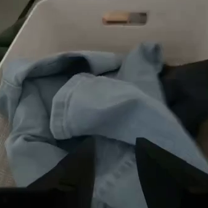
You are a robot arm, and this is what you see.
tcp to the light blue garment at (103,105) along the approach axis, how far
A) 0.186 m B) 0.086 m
B) 0.086 m
